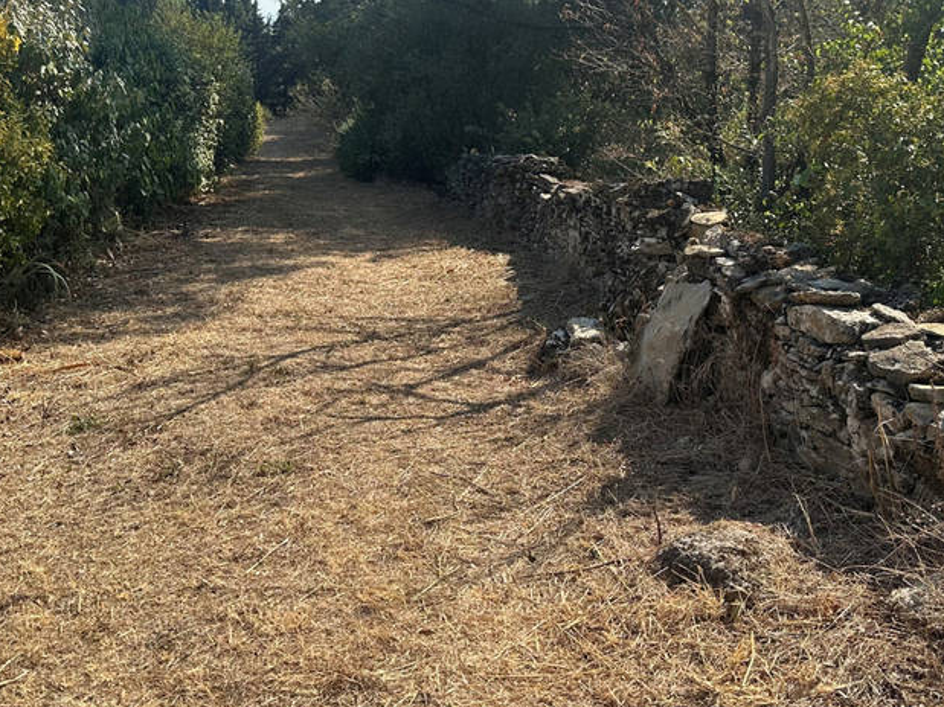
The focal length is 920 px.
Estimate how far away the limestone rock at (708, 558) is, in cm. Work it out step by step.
Edges: (654, 554), (760, 580)
True size ~ 37.1 cm
Size in pixels = sqrt((760 - 654)**2 + (580 - 554)**2) = 109 px
Depth = focal length * true size / size in pixels = 920 * 37.1 / 109 = 313.1 cm
